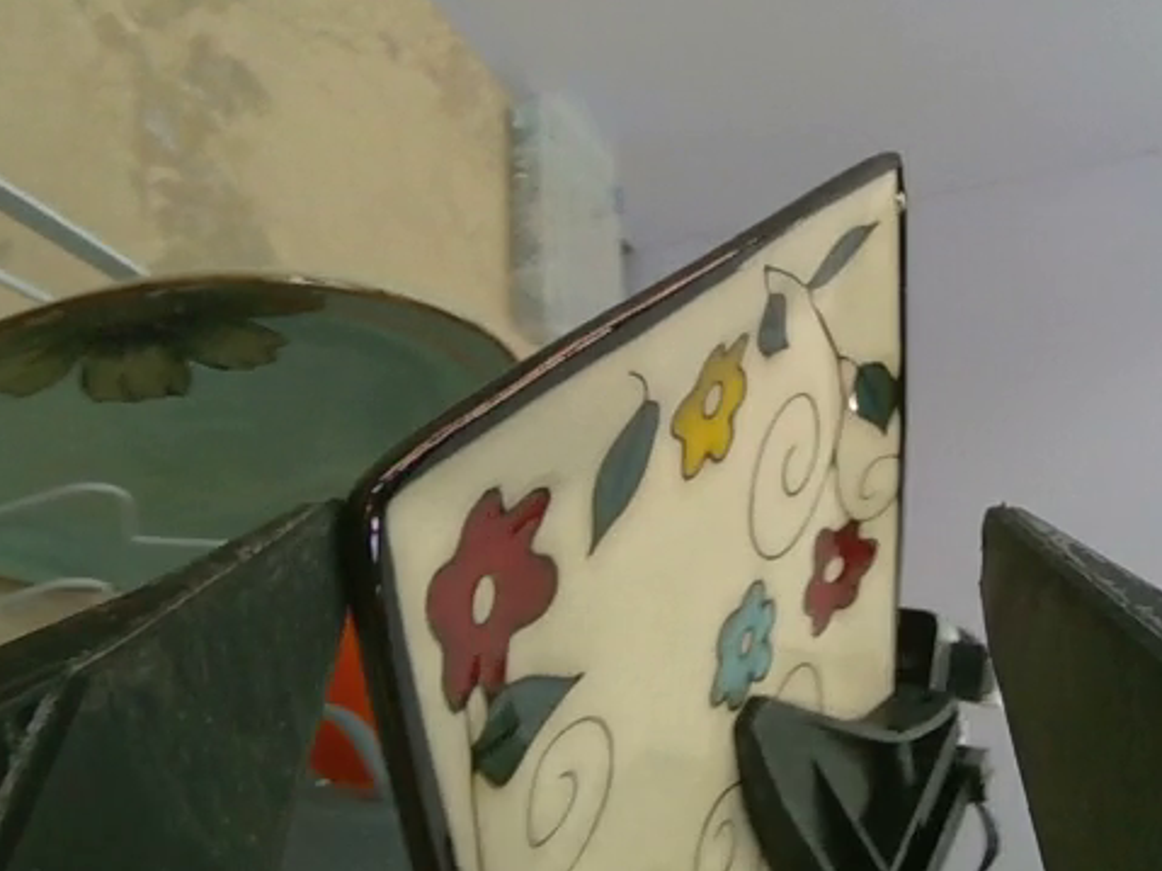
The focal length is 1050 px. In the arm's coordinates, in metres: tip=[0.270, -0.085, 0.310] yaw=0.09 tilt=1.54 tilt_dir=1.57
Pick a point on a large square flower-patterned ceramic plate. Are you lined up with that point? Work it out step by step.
Large square flower-patterned ceramic plate: pixel (622, 547)
Where the gripper would land, going straight down: (413, 558)
Error right in the picture: about 0.066 m
Error up in the picture: about 0.031 m
Picture right, in the arm's axes = (cos(yaw), sin(yaw)) = (cos(0.09), sin(0.09)) = (0.996, 0.090)
Picture up, in the arm's axes = (-sin(yaw), cos(yaw)) = (-0.090, 0.996)
Move = error right * picture right + error up * picture up = 0.066 * (0.996, 0.090) + 0.031 * (-0.090, 0.996) = (0.063, 0.037) m
Target = tip + move = (0.270, -0.085) + (0.063, 0.037) = (0.333, -0.048) m
Length of the move = sqrt(0.063^2 + 0.037^2) = 0.073 m
Lined up (within 0.02 m)? 0.073 >= 0.02, so no
